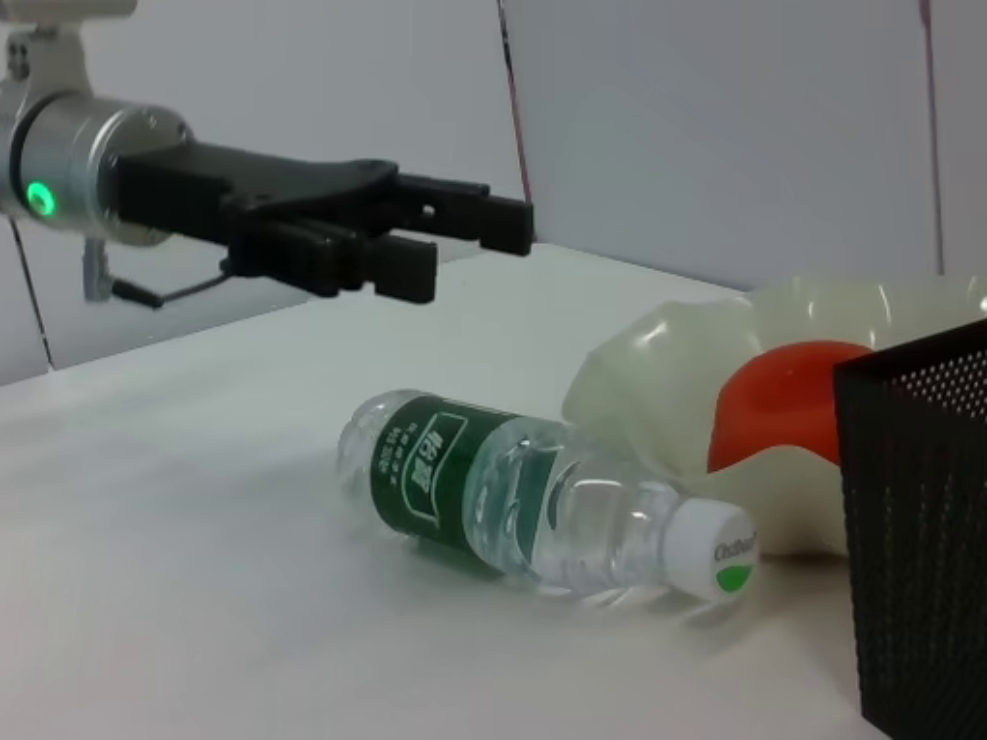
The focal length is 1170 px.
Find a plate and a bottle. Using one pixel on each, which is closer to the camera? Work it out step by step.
Plate: pixel (678, 362), depth ≈ 54.1 cm
Bottle: pixel (543, 499), depth ≈ 41.9 cm
Depths: 41.9 < 54.1
Closer: bottle
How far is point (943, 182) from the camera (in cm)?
59.8
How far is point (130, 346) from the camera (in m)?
0.90
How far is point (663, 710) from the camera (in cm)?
36.6
